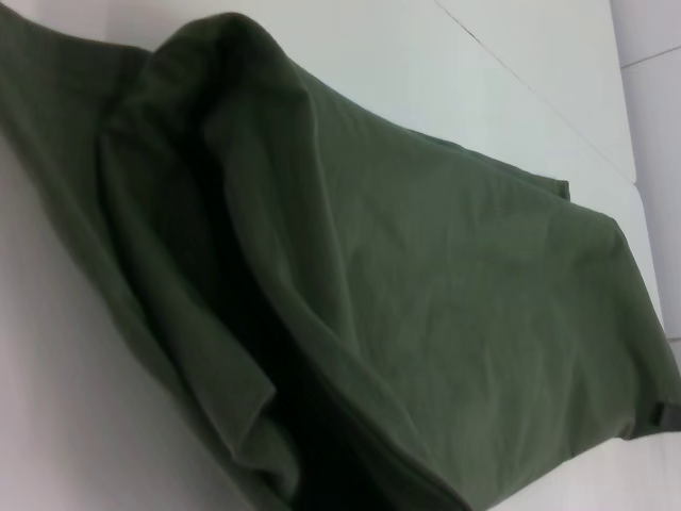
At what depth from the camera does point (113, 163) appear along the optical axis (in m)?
0.222

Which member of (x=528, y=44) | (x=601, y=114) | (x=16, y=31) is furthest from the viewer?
(x=601, y=114)

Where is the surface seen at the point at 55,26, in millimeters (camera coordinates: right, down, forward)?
(-94, -79, 222)

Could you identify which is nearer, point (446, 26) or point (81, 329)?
point (81, 329)

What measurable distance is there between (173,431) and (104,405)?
0.093 feet

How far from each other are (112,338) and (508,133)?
0.395 metres

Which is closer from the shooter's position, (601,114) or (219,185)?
(219,185)

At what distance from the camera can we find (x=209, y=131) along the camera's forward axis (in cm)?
23.9

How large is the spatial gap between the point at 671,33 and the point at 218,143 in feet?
2.795

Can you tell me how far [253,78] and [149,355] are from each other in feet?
0.350

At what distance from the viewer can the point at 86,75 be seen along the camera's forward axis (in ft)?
0.736

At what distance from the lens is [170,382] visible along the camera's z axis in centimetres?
22.0

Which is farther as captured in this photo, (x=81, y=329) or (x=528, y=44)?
(x=528, y=44)

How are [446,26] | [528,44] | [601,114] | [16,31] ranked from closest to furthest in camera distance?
1. [16,31]
2. [446,26]
3. [528,44]
4. [601,114]

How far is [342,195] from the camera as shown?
1.043ft

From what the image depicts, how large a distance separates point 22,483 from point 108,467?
0.027 m

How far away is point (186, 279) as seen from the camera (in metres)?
0.229

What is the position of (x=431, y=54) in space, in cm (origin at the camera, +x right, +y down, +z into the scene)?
(6.7, -13.9, 44.2)

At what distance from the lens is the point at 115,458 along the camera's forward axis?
20.9 cm

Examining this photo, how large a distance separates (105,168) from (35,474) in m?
0.098

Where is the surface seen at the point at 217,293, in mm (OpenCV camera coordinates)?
(-42, 12, 237)

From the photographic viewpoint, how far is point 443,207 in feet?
1.271

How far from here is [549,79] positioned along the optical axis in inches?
25.04
